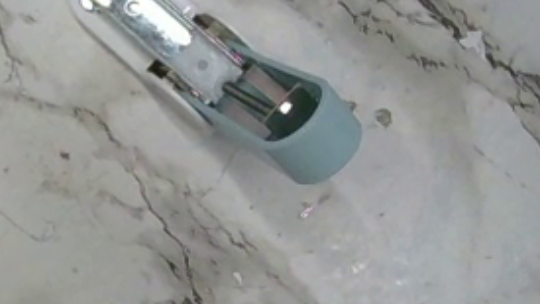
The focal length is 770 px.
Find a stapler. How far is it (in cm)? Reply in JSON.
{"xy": [220, 75], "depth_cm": 22.6}
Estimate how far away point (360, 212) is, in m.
0.248
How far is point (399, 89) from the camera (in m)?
0.246
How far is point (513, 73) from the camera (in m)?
0.247
